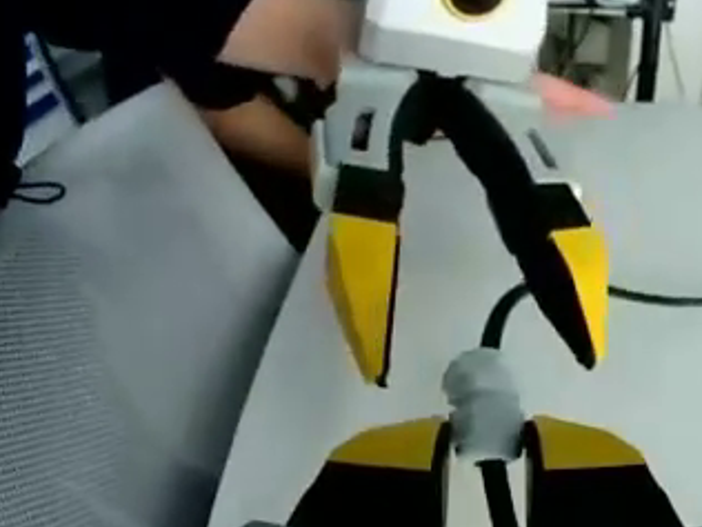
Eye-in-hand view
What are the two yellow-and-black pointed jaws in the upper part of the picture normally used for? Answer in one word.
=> Gripping
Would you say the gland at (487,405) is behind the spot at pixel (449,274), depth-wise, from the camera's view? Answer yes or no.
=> no
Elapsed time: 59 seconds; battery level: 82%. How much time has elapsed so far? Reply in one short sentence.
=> The elapsed time is 59 seconds.
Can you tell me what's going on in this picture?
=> Two grippers with yellow and black fingers face each other over a pale work surface, with a grey fitting on a black cable between the lower jaws and a person's arm in the background.
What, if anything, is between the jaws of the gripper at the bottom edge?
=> It is holding a grey, rounded fitting with a black cable running through it.
